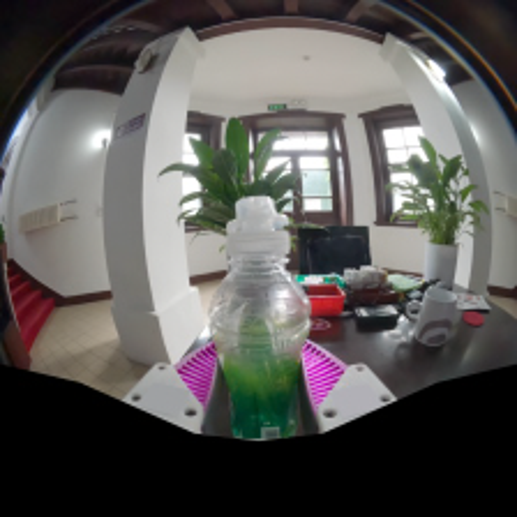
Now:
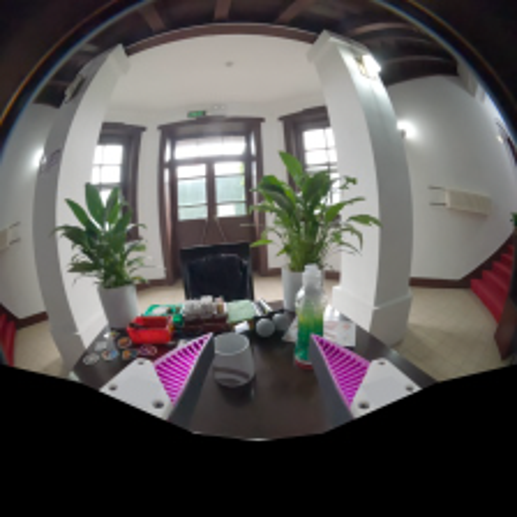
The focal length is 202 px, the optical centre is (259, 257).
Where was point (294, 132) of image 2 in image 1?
[374, 130]
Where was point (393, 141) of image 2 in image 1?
[471, 142]
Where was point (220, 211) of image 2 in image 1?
[306, 205]
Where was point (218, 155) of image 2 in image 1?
[301, 150]
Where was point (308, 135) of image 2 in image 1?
[387, 133]
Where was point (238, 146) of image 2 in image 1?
[322, 141]
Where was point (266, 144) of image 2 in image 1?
[349, 140]
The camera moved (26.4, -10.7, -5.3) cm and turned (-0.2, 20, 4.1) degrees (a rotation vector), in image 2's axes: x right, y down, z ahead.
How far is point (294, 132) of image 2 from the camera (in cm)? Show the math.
Same point in image 1: (374, 130)
Lens distortion: too large to triangulate
Estimated depth ≈ 333.9 cm
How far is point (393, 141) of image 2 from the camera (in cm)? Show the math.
Same point in image 1: (471, 142)
Lens distortion: too large to triangulate
Estimated depth ≈ 103.0 cm
